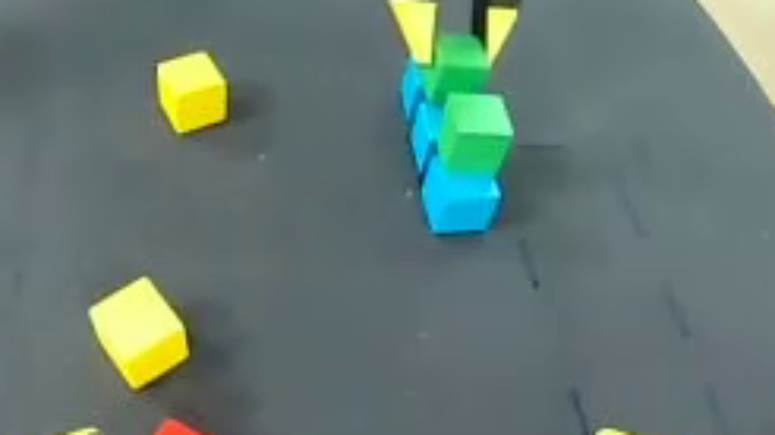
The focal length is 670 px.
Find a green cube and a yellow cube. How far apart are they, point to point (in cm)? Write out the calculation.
Green cube: pixel (474, 137), depth ≈ 32.3 cm
Yellow cube: pixel (140, 326), depth ≈ 25.8 cm
Difference in the image plane ≈ 16.7 cm
Depth difference = 32.3 - 25.8 = 6.5 cm
Total distance = √(difference in the image plane² + depth difference²) = √(16.7² + 6.5²) = 17.9 cm
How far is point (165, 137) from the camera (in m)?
0.37
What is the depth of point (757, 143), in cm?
46.0
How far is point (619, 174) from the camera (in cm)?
40.7
